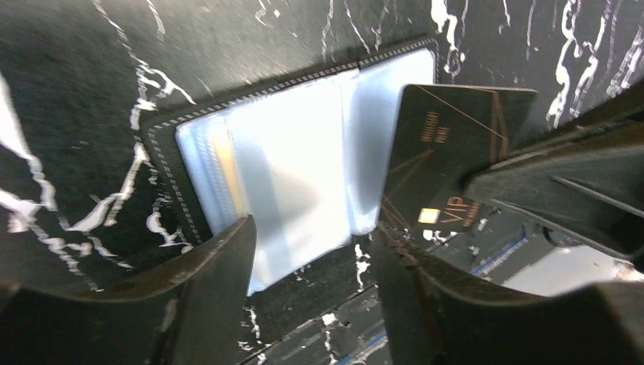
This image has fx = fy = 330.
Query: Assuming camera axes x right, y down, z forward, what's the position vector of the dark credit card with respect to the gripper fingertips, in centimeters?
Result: [6.4, -4.5, -0.9]
